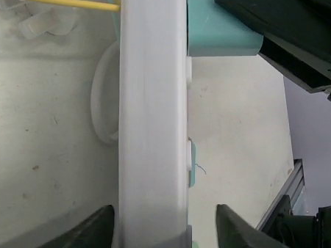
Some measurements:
- How far does the hand need to go straight ahead to be even with the strip at (154, 131) in centimetres? Number only.
= 1.4
- What's the left-right separation from the fingertips to the strip at (154, 131) in centimetres?
= 0.4 left
